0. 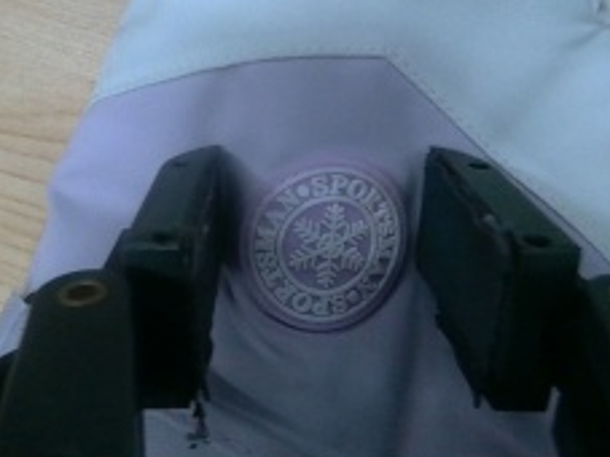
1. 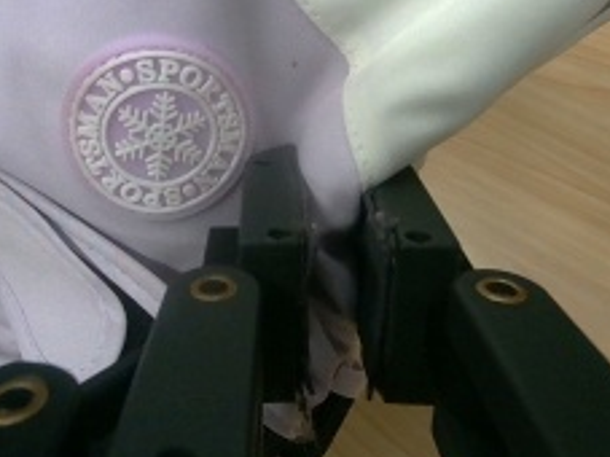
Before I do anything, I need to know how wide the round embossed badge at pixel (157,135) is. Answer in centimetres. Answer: ~2.6 cm
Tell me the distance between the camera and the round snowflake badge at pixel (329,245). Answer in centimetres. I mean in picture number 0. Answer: ~9.6 cm
